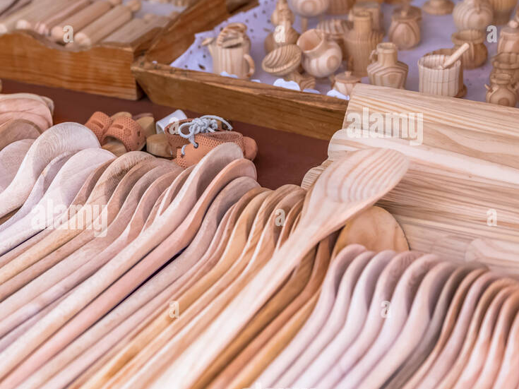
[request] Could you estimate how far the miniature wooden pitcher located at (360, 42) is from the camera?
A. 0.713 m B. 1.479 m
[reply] B.
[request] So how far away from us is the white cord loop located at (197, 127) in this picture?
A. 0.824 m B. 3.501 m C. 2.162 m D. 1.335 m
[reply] D.
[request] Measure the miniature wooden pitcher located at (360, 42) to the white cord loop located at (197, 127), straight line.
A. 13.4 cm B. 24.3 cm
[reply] B.
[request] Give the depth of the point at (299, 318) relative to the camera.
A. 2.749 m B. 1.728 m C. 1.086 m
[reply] C.
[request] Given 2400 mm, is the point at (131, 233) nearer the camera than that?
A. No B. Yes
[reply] B.
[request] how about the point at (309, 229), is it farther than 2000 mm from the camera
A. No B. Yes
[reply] A.
